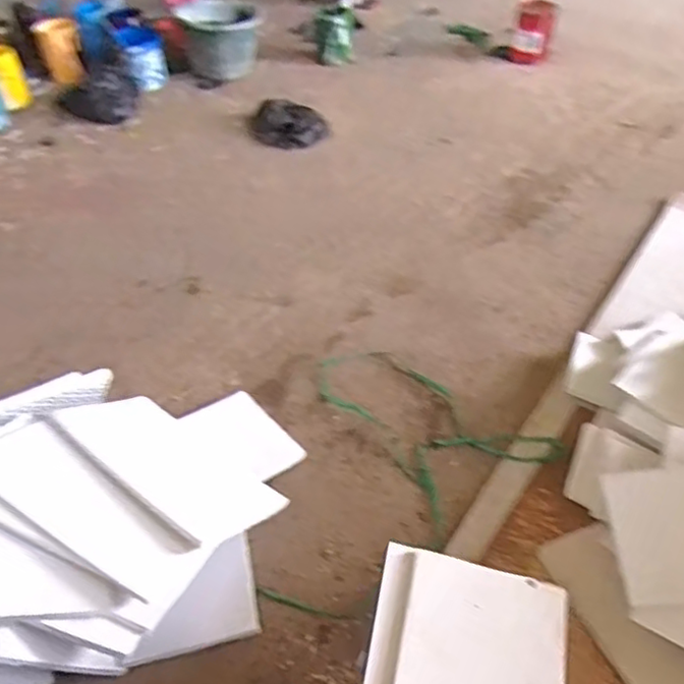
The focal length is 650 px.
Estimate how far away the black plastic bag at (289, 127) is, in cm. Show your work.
Edges: (252, 114), (325, 138)
Physical span ≈ 18.6 cm
Apparent span = sqrt((325 - 252)^2 + (138 - 114)^2) = 77 px
Distance = focal length * physical span / apparent span = 650 * 18.6 / 77 = 157.0 cm
